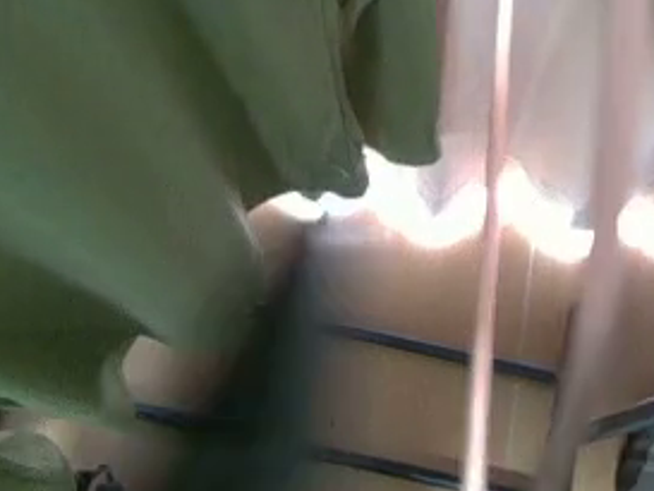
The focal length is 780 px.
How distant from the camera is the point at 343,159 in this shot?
2.035 feet

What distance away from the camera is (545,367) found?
970 millimetres

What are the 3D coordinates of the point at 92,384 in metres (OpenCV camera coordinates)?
(-0.156, 0.094, 0.566)

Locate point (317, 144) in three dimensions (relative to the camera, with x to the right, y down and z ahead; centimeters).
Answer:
(-0.5, -7.6, 59.7)

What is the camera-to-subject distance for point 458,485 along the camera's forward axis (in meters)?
0.962

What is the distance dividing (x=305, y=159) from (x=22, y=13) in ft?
0.944

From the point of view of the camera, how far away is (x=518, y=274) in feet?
3.282

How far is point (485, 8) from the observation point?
575 millimetres

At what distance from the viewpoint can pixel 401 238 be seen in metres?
1.027

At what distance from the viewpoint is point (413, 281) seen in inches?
39.93

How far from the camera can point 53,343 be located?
53.2 cm

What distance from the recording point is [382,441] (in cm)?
97.7

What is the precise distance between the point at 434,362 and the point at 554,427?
172 millimetres

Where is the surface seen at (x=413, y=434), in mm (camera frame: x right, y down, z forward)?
(110, 237, 976)
